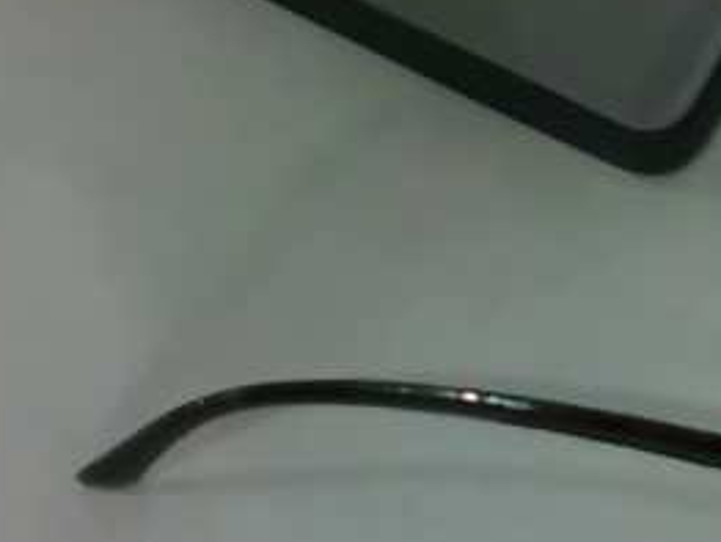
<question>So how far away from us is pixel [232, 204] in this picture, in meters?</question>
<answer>0.240</answer>
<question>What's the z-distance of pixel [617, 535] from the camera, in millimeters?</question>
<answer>216</answer>
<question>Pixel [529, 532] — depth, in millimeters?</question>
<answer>218</answer>
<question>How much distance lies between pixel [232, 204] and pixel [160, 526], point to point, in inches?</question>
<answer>1.8</answer>
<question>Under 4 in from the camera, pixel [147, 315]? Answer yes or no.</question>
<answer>no</answer>
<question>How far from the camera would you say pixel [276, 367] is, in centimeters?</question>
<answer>23.2</answer>
